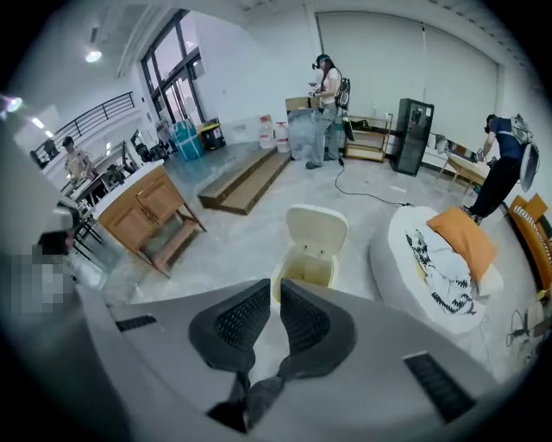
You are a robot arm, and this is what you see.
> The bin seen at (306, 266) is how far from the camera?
0.53 m
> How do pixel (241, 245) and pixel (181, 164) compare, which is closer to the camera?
pixel (241, 245)
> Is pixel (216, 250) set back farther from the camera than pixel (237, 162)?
no
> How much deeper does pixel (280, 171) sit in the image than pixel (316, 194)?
0.48 m
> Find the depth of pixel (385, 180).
1.39 m
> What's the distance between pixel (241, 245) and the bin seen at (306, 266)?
0.67 m
